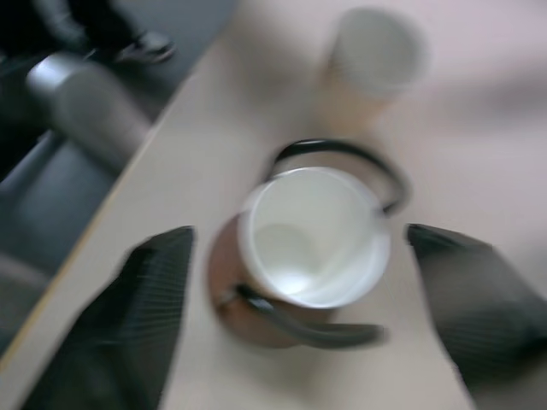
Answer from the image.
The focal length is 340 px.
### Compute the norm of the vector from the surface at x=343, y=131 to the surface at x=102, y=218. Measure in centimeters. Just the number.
20.6

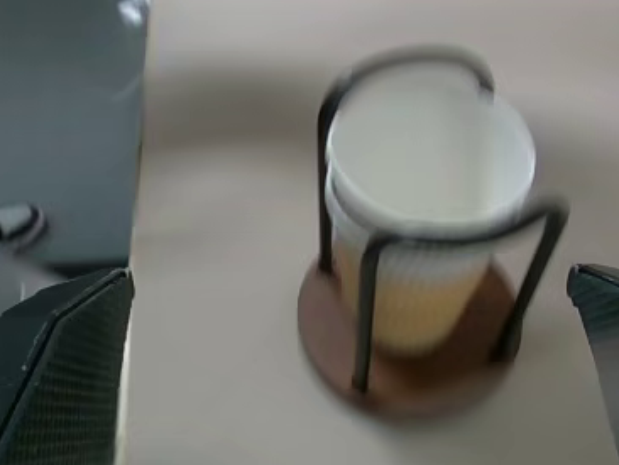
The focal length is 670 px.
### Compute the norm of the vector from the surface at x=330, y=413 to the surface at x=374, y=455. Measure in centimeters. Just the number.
2.6

